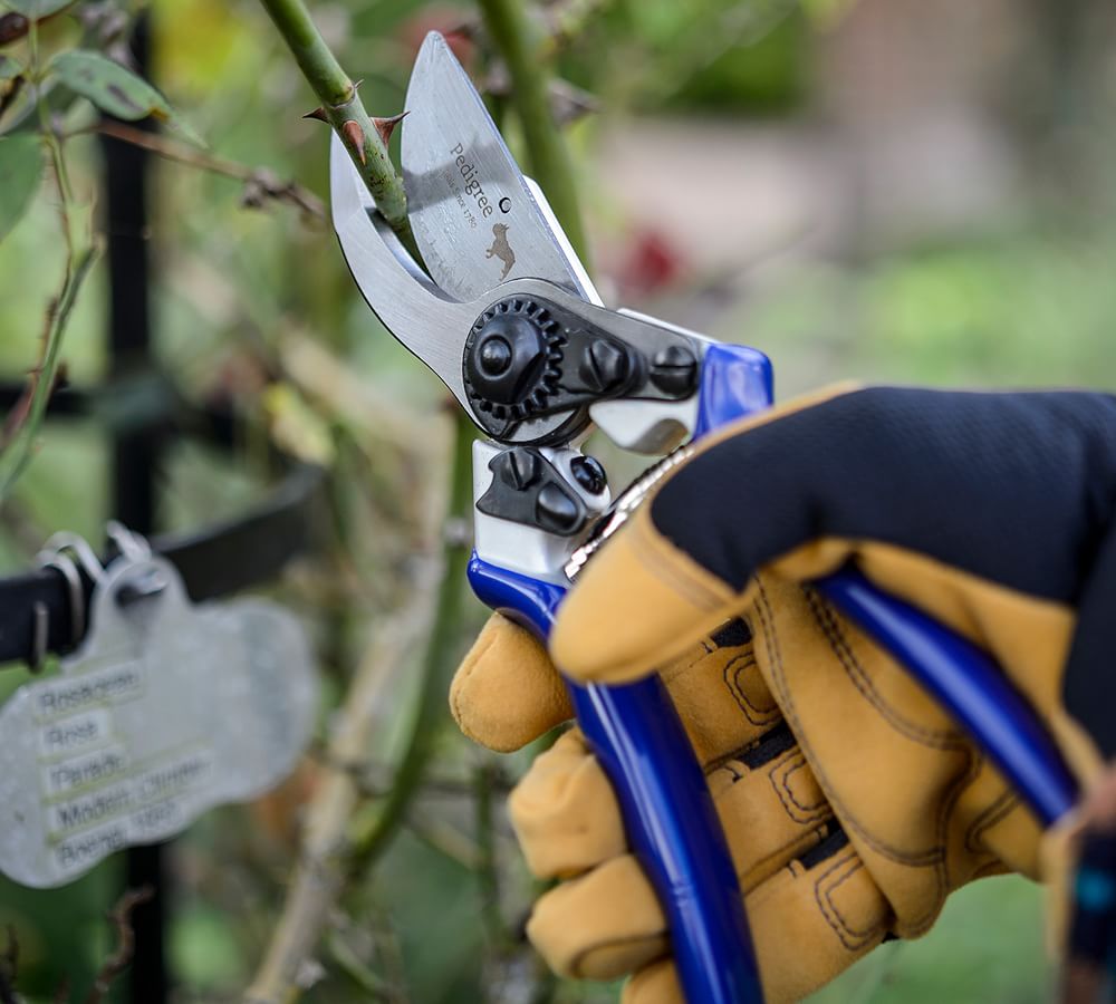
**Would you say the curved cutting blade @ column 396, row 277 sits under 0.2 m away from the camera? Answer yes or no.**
No

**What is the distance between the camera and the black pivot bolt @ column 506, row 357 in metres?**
0.362 m

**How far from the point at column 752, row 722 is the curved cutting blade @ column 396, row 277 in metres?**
0.114 m

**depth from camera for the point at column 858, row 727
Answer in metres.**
0.358 m

